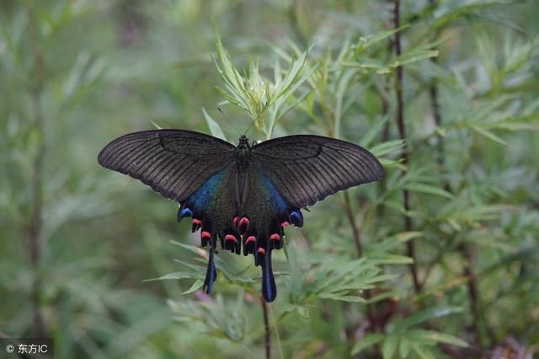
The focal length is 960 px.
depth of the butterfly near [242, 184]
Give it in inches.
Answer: It's 13.8 in away.
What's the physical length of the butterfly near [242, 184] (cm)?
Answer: 10.3 cm.
